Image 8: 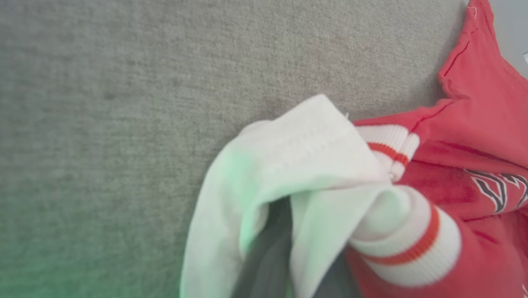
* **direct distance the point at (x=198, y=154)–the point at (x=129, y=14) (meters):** 0.050
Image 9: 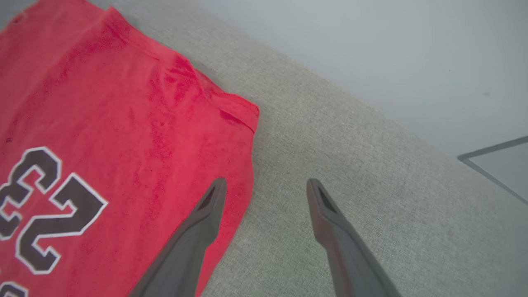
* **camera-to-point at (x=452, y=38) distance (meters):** 0.228
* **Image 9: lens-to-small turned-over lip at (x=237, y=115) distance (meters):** 0.208
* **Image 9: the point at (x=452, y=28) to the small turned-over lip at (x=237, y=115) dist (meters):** 0.261
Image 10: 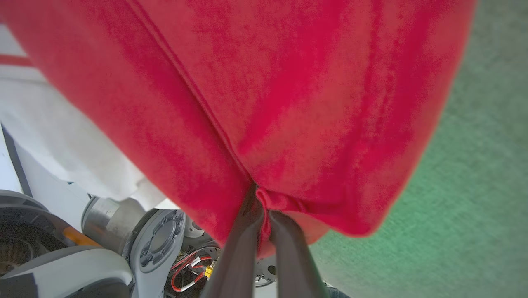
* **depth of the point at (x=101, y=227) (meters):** 0.241
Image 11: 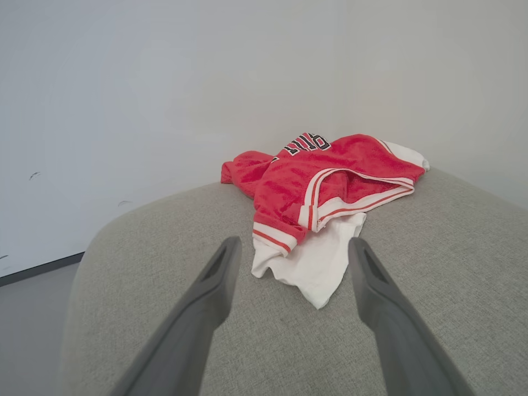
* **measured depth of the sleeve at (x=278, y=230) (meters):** 0.263
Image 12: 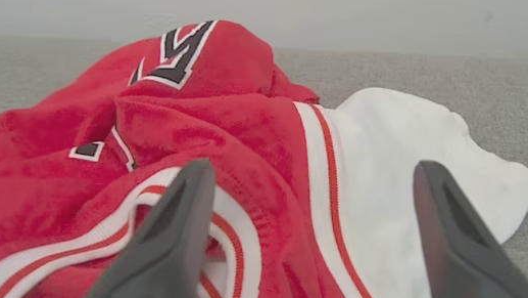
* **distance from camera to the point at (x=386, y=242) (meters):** 0.208
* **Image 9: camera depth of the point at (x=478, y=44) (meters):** 0.218
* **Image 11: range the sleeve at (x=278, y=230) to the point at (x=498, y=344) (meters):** 0.189
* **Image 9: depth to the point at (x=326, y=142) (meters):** 0.192
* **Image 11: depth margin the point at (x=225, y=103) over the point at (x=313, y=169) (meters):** 0.471
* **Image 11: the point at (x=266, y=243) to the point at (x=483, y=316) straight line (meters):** 0.185
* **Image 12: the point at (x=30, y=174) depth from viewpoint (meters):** 0.222
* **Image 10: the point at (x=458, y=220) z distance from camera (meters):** 0.067
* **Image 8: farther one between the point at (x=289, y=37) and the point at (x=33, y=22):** point at (x=289, y=37)
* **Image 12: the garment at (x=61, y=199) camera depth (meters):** 0.203
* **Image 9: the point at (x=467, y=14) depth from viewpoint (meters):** 0.200
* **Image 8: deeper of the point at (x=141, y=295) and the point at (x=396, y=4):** point at (x=396, y=4)
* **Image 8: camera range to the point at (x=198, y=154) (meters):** 0.089
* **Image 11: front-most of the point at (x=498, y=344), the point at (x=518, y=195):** point at (x=498, y=344)
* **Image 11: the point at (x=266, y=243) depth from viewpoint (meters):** 0.262
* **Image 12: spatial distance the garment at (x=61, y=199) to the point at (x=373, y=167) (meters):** 0.125
